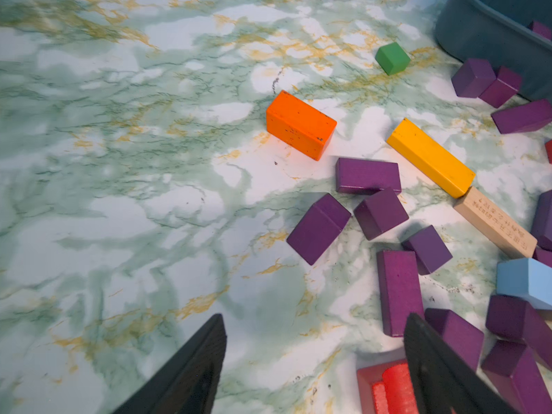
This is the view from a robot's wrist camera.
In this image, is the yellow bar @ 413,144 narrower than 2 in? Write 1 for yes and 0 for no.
1
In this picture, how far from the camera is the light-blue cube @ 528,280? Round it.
Looks like 7 in.
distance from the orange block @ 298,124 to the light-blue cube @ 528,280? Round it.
My estimate is 9 in.
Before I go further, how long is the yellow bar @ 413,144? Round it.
4 in, roughly.
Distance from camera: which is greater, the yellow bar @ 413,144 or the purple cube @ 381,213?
The yellow bar, by depth.
